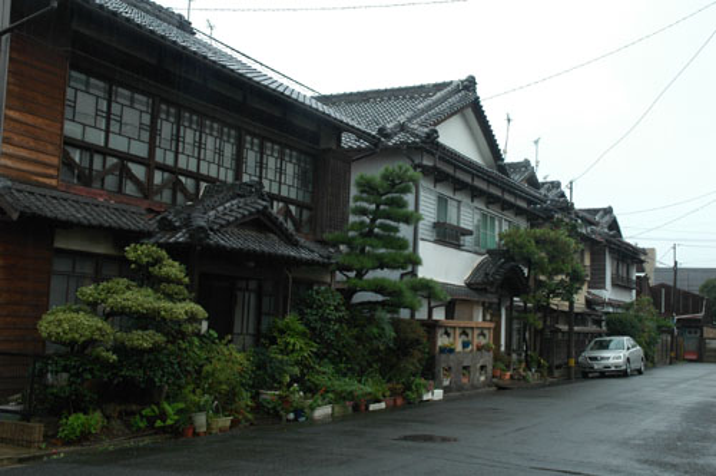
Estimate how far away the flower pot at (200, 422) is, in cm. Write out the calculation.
Edges: (199, 412), (200, 434)
Physical span ≈ 37.7 cm
Span in the image = √((200 − 199)² + (434 − 412)²) = 22 px
Focal length ≈ 730 px
Depth = focal length × physical span / span in the image = 730 × 37.7 / 22 = 1251.0 cm
